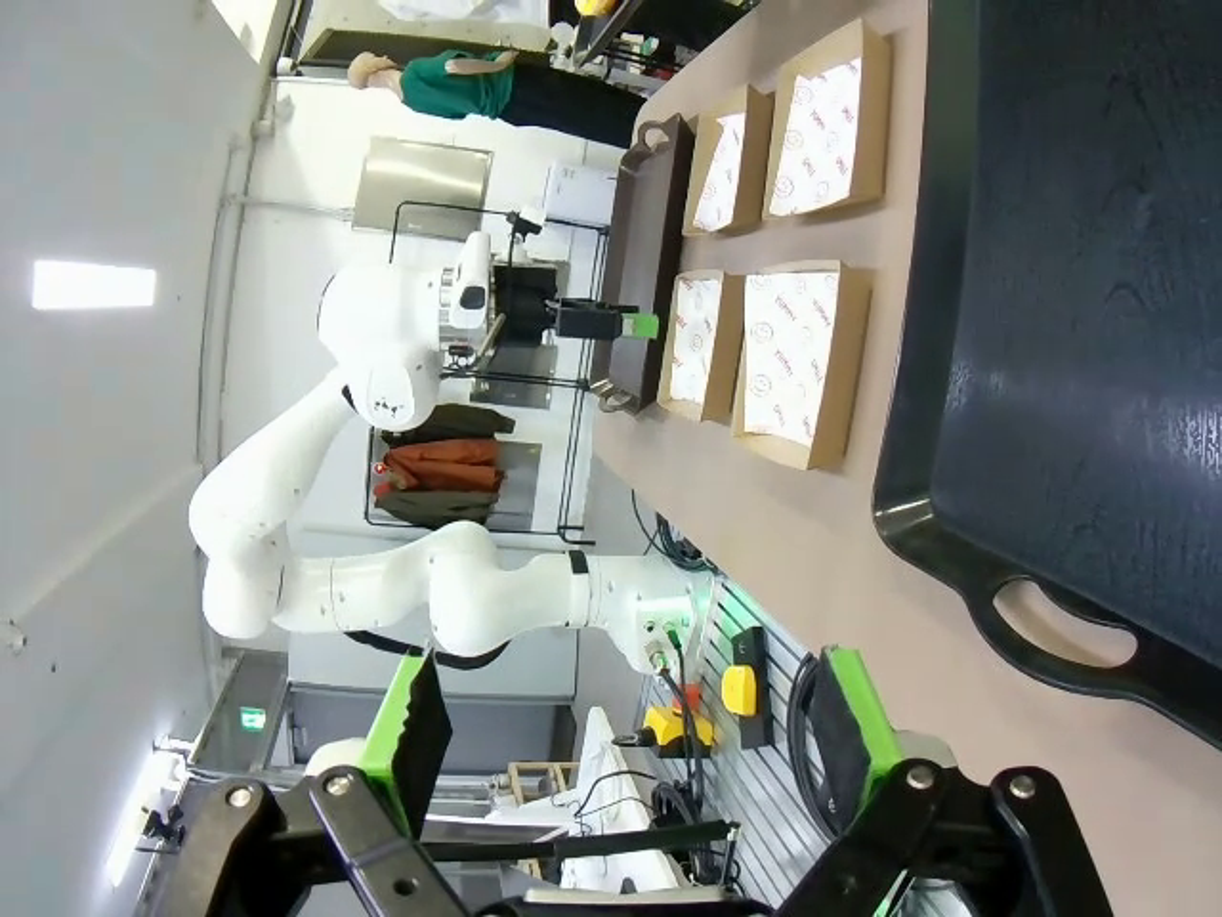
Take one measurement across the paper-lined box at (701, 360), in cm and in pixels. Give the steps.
Real size ~ 15.0 cm
Edges: (693, 419), (715, 269)
Size in the image = sqrt((715 - 693)**2 + (419 - 269)**2) = 152 px
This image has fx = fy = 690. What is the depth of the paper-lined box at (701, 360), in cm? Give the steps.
Distance = focal length * real size / size in the image = 690 * 15.0 / 152 = 68.1 cm
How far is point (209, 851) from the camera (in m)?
0.075
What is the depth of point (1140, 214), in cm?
22.3
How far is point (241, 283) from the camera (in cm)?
392.4
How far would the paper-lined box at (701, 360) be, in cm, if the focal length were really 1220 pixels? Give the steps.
Distance = focal length * real size / size in the image = 1220 * 15.0 / 152 = 120.4 cm
